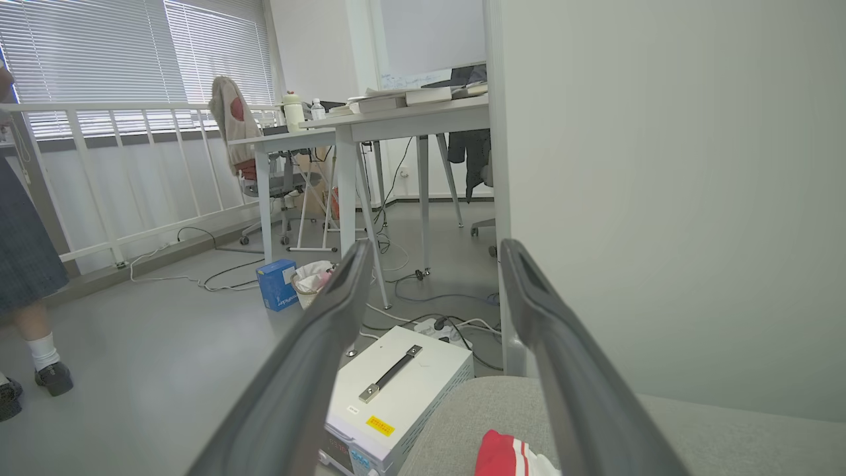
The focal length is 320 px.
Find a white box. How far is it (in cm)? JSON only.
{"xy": [397, 391], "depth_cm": 69.7}
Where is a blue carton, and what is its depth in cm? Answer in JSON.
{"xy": [276, 285], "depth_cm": 143.5}
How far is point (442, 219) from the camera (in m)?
2.578
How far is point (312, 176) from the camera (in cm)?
230.2
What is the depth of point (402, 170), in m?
3.168
